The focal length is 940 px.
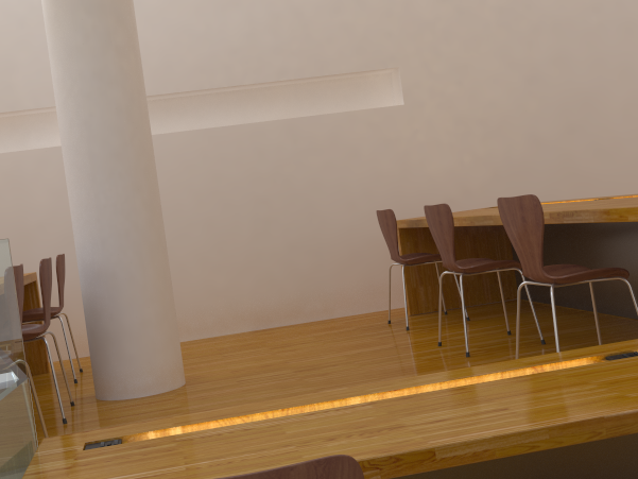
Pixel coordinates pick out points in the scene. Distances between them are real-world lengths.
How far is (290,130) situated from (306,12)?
2.66 ft

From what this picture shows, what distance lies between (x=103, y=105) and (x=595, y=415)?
2926mm

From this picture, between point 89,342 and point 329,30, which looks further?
point 329,30

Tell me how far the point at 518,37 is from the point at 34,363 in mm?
3918

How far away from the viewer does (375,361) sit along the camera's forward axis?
4.43m

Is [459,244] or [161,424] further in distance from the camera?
[459,244]

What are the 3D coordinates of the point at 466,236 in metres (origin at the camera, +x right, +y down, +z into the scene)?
(0.94, -0.02, 6.03)

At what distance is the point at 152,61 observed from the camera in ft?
20.3

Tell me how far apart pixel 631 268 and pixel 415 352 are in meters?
1.13

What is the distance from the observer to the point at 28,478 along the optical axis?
210cm

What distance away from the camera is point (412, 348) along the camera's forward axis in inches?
184

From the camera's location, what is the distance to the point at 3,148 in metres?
6.22

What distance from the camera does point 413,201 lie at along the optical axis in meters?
6.50

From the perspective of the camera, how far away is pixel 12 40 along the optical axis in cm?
602

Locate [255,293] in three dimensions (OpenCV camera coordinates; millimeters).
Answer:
(-427, 362, 6307)

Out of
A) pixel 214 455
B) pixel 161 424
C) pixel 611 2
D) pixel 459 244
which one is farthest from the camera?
pixel 611 2

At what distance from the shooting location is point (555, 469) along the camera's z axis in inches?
108

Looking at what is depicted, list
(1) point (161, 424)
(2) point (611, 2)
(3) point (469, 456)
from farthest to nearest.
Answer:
(2) point (611, 2), (1) point (161, 424), (3) point (469, 456)

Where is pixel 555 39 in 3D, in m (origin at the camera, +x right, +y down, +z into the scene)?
(1.68, -1.41, 6.68)

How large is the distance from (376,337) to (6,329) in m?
2.98

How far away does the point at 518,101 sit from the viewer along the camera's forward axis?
6.64 meters

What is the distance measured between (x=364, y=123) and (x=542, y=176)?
133 centimetres
